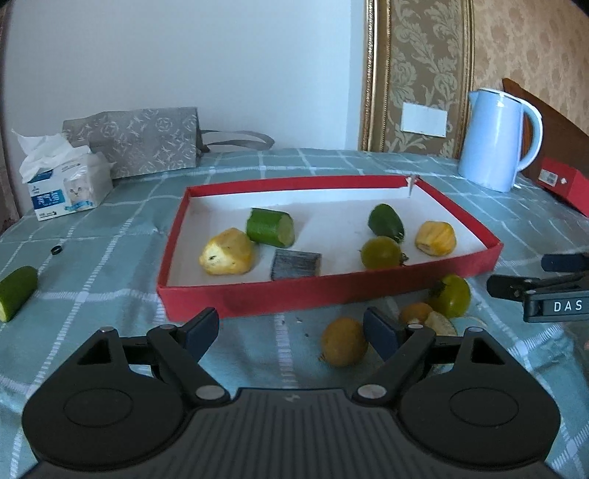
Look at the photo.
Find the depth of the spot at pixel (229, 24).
around 0.565m
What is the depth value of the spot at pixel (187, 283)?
around 0.211m
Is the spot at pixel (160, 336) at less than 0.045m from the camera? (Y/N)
N
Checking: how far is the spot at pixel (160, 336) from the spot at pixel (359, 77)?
around 0.777m
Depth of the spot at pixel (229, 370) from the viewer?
around 0.151m
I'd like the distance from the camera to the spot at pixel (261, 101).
around 0.701m
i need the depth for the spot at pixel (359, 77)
around 0.641m
